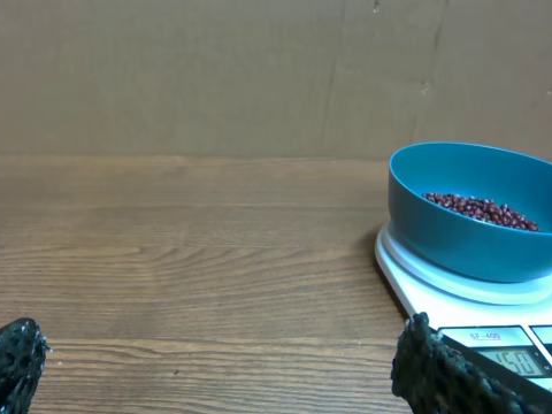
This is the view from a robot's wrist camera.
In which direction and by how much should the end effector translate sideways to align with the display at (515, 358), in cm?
Right: 20.7 cm.
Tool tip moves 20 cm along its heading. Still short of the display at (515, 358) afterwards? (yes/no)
No.
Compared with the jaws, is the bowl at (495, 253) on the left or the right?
Right.
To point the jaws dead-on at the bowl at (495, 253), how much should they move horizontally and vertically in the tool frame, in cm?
Right: 19.5 cm, then down: 7.5 cm.
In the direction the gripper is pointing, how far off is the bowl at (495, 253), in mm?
156 mm.
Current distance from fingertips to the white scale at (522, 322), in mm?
304 mm.
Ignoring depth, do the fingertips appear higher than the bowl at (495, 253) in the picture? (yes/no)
No.
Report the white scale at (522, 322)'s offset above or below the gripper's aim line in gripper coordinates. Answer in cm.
Down: 13.3 cm.
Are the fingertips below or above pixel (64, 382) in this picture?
Above.
